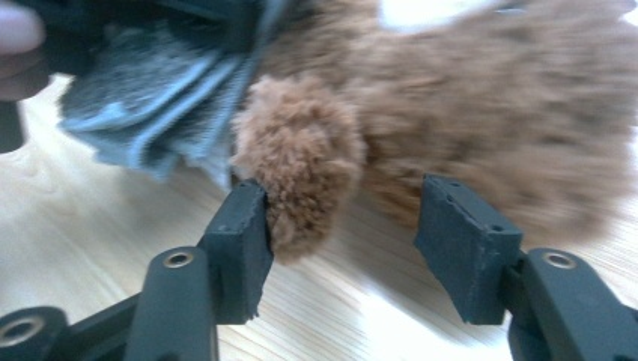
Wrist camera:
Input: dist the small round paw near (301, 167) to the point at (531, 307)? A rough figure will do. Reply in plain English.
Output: Around 6 cm, point to point.
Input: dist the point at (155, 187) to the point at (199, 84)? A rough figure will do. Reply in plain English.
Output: Around 12 cm, point to point.
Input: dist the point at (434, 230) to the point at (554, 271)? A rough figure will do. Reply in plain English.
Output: Around 3 cm, point to point.
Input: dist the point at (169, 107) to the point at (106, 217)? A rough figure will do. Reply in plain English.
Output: Around 13 cm, point to point.
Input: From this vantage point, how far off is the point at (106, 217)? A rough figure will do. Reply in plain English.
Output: The depth is 23 cm.
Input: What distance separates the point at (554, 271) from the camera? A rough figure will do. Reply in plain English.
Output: It's about 6 cm away.
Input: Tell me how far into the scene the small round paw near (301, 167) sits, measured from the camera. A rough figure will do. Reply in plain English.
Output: Maybe 9 cm.
